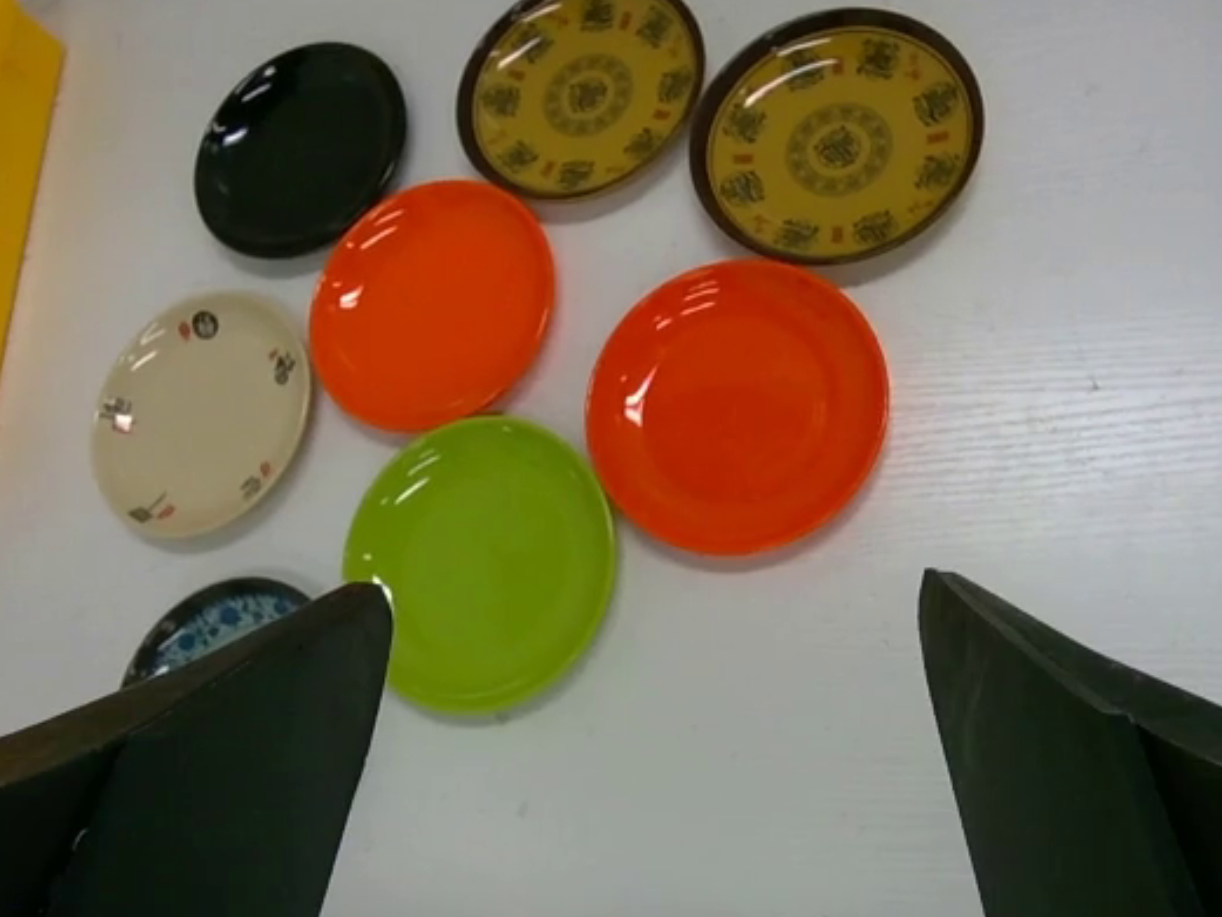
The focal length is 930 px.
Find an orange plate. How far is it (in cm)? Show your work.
Pixel: (740, 388)
Opposite edges: (587, 406), (887, 406)
Apparent span = 887 - 587 = 300 px
True span ≈ 14.9 cm
Distance from the camera = focal length · true span / apparent span = 930 · 14.9 / 300 = 46.2 cm
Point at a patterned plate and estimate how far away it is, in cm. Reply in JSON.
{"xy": [582, 83], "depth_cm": 53.6}
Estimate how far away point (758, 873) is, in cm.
40.8
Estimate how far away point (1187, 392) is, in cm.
41.3
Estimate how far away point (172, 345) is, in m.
0.57
